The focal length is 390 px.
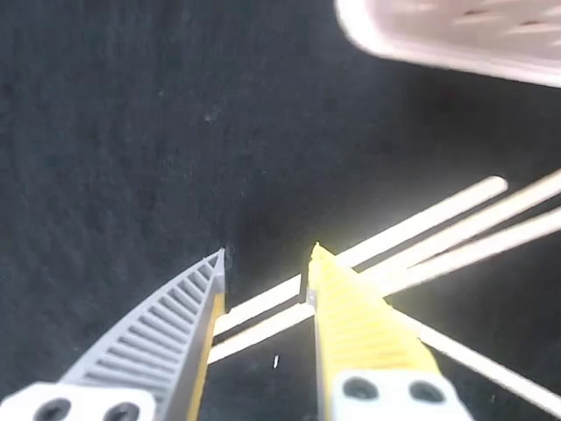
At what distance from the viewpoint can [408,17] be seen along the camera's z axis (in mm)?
114

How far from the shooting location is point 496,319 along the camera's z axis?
135mm

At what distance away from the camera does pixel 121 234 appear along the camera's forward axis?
0.132 metres

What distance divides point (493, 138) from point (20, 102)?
0.498 ft

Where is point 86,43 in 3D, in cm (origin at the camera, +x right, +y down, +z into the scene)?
(-6.2, -5.3, 12.8)

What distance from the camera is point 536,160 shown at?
0.417 ft

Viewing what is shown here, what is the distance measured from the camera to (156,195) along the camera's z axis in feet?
0.429

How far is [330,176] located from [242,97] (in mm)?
38

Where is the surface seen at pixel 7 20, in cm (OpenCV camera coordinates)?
(-8.8, -6.1, 12.7)

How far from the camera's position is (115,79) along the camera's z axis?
0.128 meters

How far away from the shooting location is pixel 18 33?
0.127 metres

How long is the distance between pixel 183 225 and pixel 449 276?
0.294 feet

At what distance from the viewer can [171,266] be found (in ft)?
0.435

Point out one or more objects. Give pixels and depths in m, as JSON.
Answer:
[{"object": "loose chopsticks", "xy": [421, 230], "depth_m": 0.129}]

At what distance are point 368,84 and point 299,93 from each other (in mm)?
22
